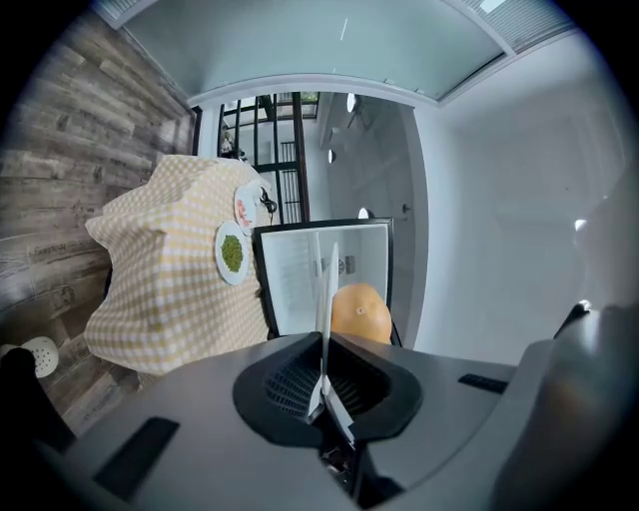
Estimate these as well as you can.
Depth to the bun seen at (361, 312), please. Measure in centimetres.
Seen from the camera, the bun seen at (361, 312) lies at a depth of 12.4 centimetres.
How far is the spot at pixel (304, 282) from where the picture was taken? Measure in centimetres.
Measured from the camera, the spot at pixel (304, 282) is 59.0 centimetres away.
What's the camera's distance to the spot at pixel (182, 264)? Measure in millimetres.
In this image, the depth of the spot at pixel (182, 264) is roughly 178 millimetres.
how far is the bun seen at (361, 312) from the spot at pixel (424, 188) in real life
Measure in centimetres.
The segment joining the spot at pixel (424, 188) and the bun seen at (361, 312) has a length of 167.9 centimetres.
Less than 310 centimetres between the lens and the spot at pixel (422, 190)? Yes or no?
Yes.
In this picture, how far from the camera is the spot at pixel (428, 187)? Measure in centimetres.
The z-distance from the camera to the spot at pixel (428, 187) is 124.5 centimetres.
